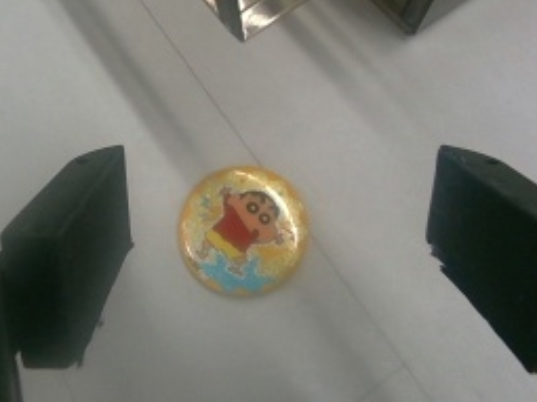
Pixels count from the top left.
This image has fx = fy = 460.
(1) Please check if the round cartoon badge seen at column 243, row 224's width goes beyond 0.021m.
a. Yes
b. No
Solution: a
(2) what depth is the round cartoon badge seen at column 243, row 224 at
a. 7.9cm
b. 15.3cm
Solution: b
